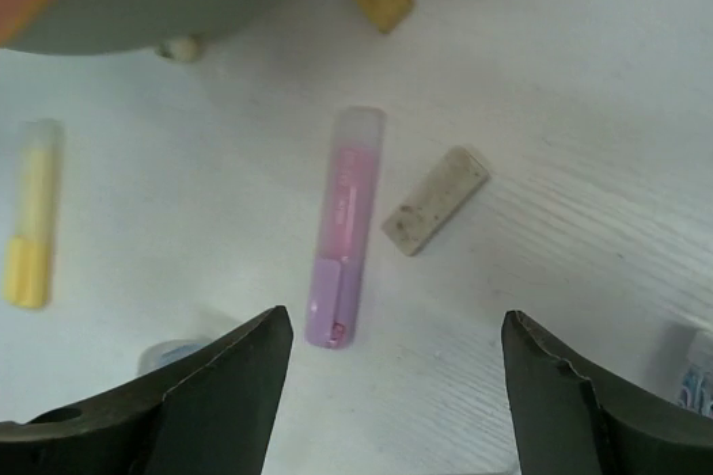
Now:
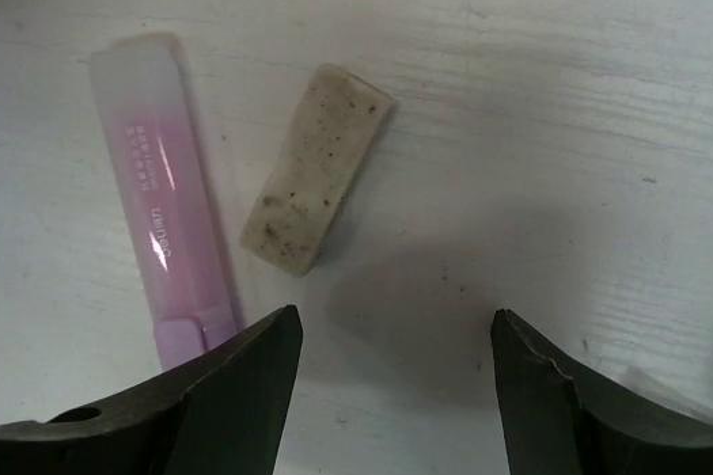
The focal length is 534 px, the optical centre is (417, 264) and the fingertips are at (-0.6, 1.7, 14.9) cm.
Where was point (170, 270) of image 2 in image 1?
[337, 231]
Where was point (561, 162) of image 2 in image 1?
[572, 232]
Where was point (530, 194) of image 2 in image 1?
[550, 246]
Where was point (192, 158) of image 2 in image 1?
[371, 175]
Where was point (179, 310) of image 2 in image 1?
[334, 254]
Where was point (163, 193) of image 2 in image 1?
[350, 189]
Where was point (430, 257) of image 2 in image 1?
[483, 267]
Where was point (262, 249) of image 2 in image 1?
[392, 233]
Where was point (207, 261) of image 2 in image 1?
[358, 232]
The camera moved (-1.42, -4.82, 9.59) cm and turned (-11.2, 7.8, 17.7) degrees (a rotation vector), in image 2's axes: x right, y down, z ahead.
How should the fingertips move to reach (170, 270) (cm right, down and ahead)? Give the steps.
In image 1: (337, 231)
Lens distortion: small
Without the rotation = (337, 231) rotated by (11.2, -7.8, -17.7) degrees = (235, 162)
Disparity in y = 162 - 270 = -108 px
Pixels from centre = 162 - 264 = -102 px
Depth = (focal length * move down - pixels from centre * move ahead) / disparity = (534 * (-4.82) - (-102) * 9.59) / (-108) = (-2573.88 - (-978.18)) / (-108) = -1595.7 / (-108) = 14.8 cm
Right of the camera = (x - centre x) * depth / focal length = (170 - 417) * 14.8 / 534 = -6.8 cm
Down from the camera = (y - centre y) * depth / focal length = (270 - 264) * 14.8 / 534 = 0.2 cm
From the fingertips = (right, down, depth) - fingertips = (-6.8, 0.2, 14.8) - (-0.6, 1.7, 14.9) = (-6.2, -1.5, -0.1) cm
Between the fingers? no
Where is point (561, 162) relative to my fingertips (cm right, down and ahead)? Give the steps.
In image 1: (572, 232)
Lens distortion: small
Without the rotation = (572, 232) rotated by (11.2, -7.8, -17.7) degrees = (468, 93)
Disparity in x = 468 - 561 = -93 px
Pixels from centre = 468 - 417 = 51 px
Depth = (focal length * move right - pixels from centre * move ahead) / disparity = (534 * (-1.42) - 51 * 9.59) / (-93) = (-758.28 - 489.09) / (-93) = -1247.37 / (-93) = 13.4 cm
Right of the camera = (x - centre x) * depth / focal length = (561 - 417) * 13.4 / 534 = 3.6 cm
Down from the camera = (y - centre y) * depth / focal length = (162 - 264) * 13.4 / 534 = -2.6 cm
From the fingertips = (right, down, depth) - fingertips = (3.6, -2.6, 13.4) - (-0.6, 1.7, 14.9) = (4.2, -4.3, -1.5) cm
Between the fingers? no
